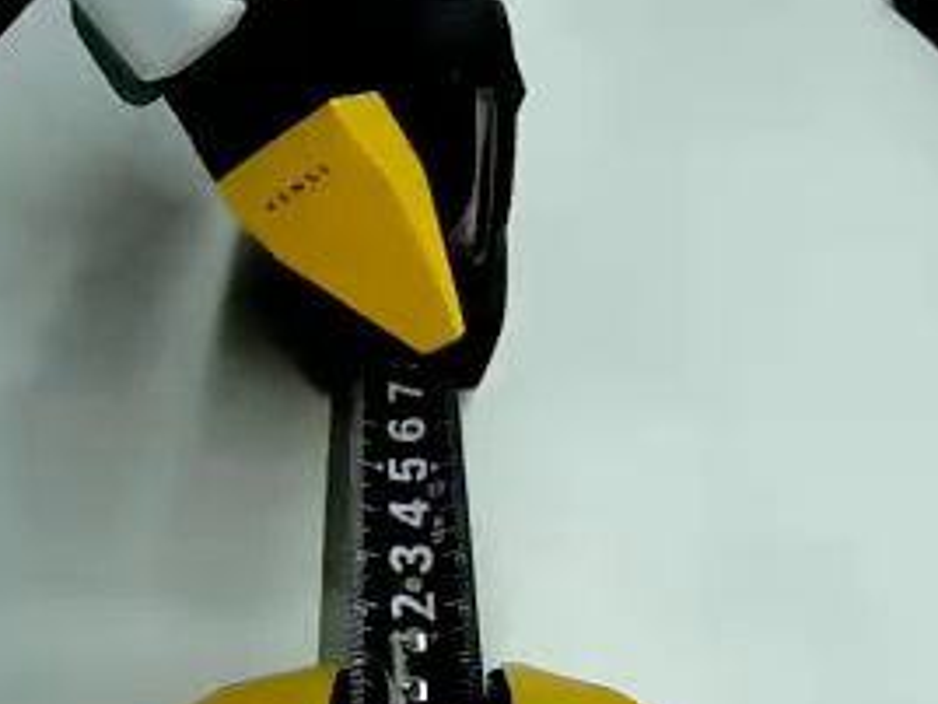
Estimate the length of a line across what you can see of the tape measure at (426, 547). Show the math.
Real span ~ 2.2 cm
Edge pixels: (353, 549), (472, 547)
Apparent span = sqrt((472 - 353)**2 + (549 - 547)**2) = 119 px
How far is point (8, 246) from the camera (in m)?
0.215
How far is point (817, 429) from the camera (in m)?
0.180
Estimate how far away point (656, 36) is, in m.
0.325
